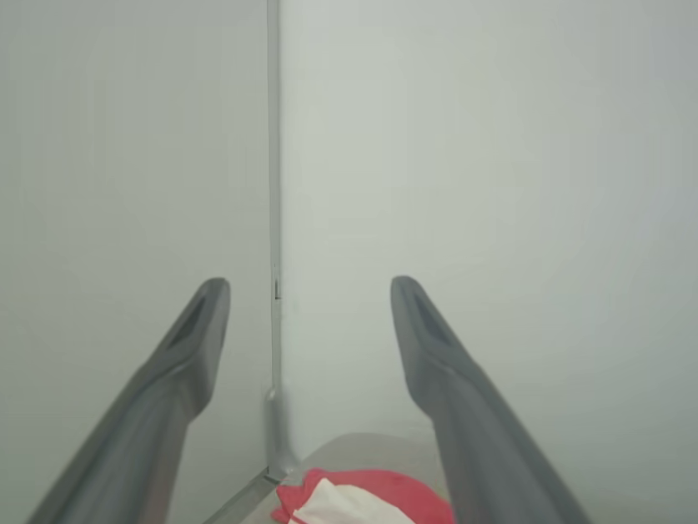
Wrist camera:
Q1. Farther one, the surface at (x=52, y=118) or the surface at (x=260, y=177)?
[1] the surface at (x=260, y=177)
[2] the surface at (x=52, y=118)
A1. [1] the surface at (x=260, y=177)

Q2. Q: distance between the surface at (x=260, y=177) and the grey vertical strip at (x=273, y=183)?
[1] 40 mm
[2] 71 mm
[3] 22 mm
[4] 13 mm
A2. [1] 40 mm

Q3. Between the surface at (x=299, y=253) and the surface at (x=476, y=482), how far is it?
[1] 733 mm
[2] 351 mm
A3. [1] 733 mm

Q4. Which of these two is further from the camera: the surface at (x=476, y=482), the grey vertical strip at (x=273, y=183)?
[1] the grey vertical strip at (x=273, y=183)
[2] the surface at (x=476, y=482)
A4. [1] the grey vertical strip at (x=273, y=183)

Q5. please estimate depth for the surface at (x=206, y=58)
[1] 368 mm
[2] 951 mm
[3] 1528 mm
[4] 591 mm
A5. [4] 591 mm

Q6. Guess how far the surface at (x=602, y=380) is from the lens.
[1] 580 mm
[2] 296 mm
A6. [1] 580 mm

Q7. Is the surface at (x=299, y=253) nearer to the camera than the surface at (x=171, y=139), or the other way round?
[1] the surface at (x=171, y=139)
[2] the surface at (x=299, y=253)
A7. [1] the surface at (x=171, y=139)

